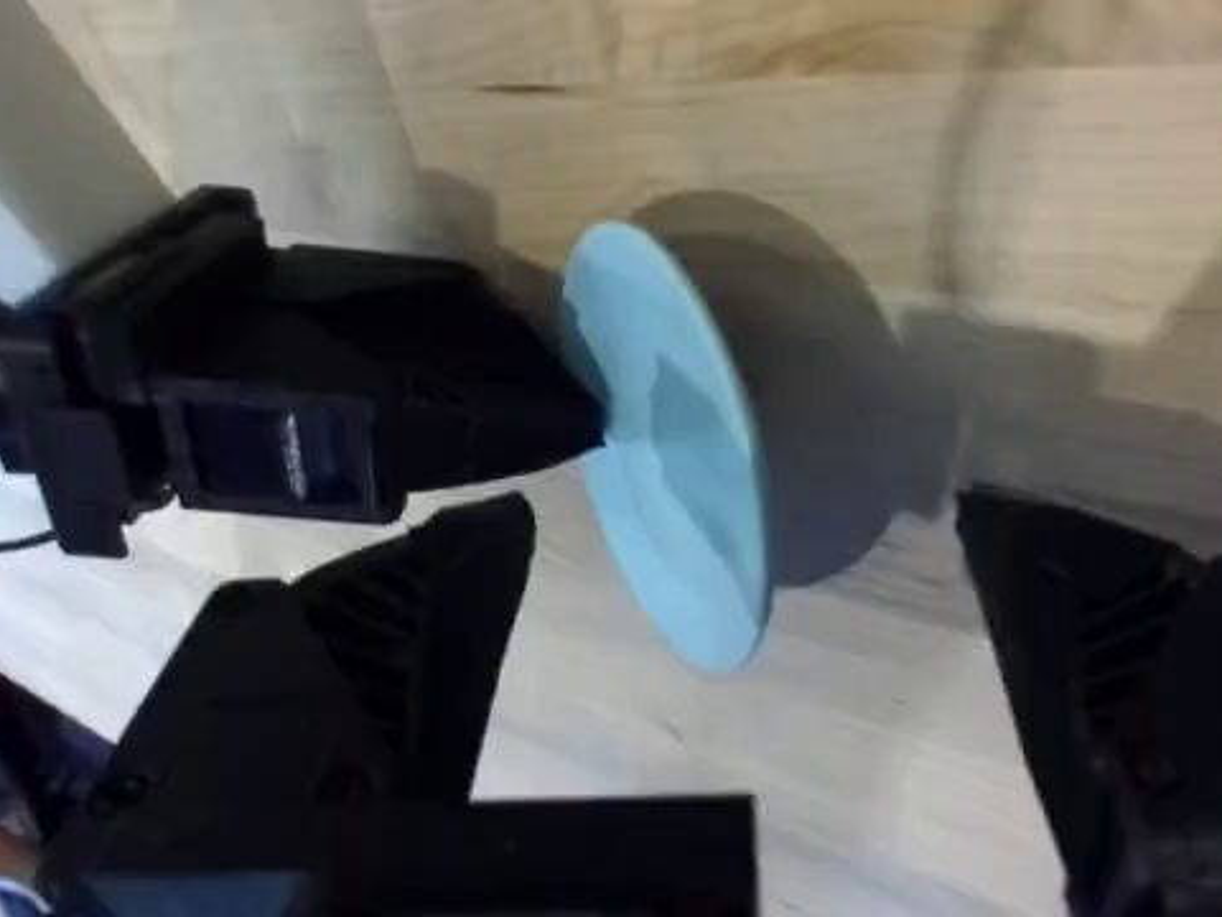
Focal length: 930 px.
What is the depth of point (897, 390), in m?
0.224
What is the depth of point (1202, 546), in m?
0.199
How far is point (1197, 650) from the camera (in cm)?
12.4
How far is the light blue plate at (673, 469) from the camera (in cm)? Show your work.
Physical size ≈ 11.1 cm
Edge pixels: (637, 229), (705, 667)
Apparent size = √((705 − 637)² + (667 − 229)²) = 443 px
Depth = focal length × physical size ÷ apparent size = 930 × 11.1 ÷ 443 = 23.3 cm
